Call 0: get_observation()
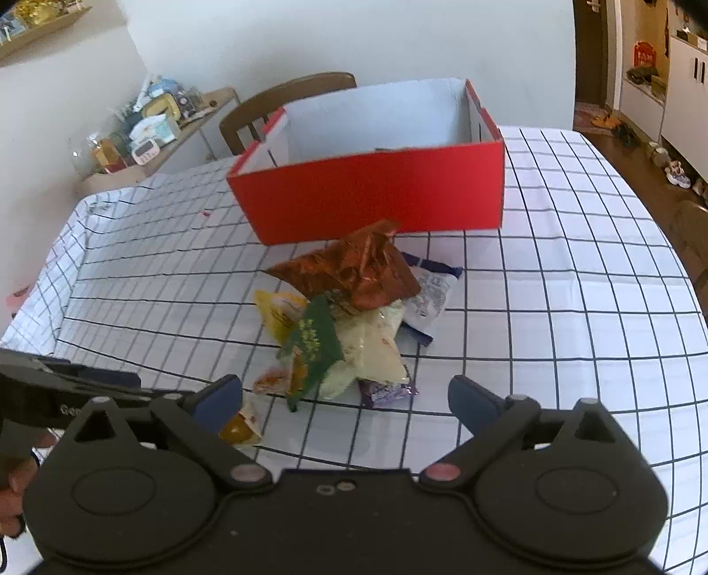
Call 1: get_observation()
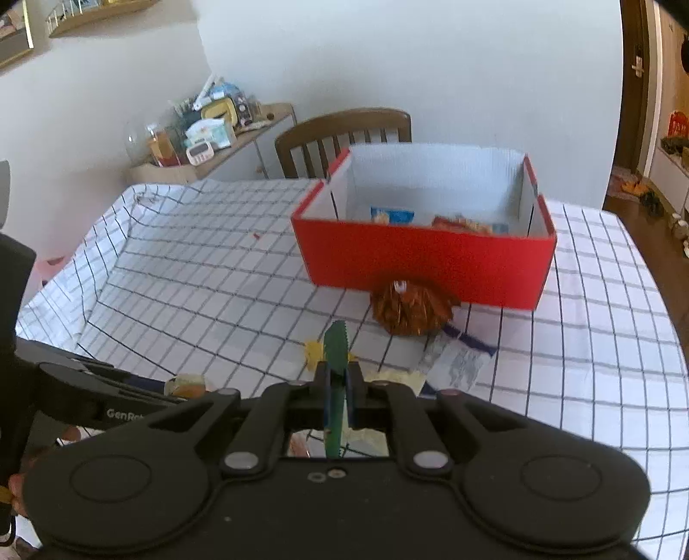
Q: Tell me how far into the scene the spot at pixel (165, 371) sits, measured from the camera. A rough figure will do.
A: It's roughly 36 cm from the lens.
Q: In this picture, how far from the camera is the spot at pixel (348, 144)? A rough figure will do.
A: 103 cm, roughly.
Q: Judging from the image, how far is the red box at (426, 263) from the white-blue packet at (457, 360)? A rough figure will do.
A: That's roughly 10 cm.
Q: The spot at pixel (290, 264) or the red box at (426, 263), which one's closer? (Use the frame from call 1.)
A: I'd say the red box at (426, 263).
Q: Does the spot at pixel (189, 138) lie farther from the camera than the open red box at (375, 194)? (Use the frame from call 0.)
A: Yes.
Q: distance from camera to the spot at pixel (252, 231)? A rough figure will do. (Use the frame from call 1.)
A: It's roughly 55 cm from the lens.
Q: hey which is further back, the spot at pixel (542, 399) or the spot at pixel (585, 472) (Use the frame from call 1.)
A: I'd go with the spot at pixel (542, 399).
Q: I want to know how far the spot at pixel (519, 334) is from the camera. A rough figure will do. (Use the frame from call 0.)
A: 25 cm from the camera.
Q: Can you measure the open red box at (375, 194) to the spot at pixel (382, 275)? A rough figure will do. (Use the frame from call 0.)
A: The distance is about 11 cm.
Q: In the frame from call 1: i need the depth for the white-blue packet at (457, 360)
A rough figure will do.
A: It's roughly 29 cm from the lens.
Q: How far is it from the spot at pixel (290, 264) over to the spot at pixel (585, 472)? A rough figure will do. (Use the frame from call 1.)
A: approx 45 cm
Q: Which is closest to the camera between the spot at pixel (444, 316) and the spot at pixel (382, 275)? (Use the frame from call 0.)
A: The spot at pixel (382, 275) is the nearer one.
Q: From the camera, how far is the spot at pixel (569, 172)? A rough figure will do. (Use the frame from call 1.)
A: The depth is 94 cm.
